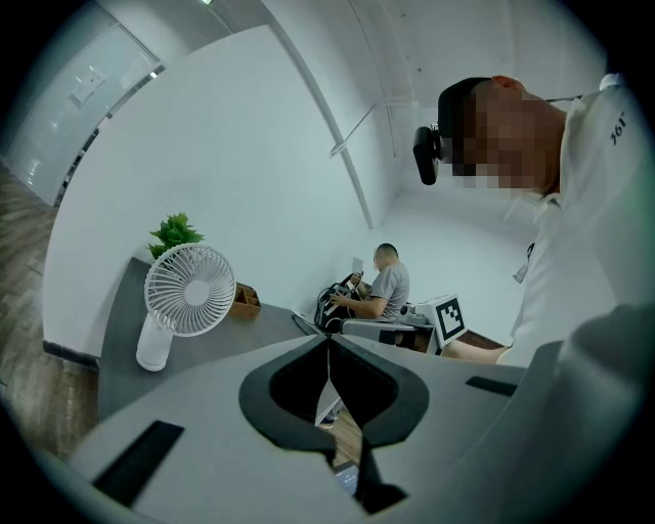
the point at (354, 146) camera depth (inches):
47
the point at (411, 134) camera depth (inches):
60
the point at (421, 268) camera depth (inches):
73
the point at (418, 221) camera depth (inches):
82
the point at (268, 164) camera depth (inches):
30
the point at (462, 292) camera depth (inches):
61
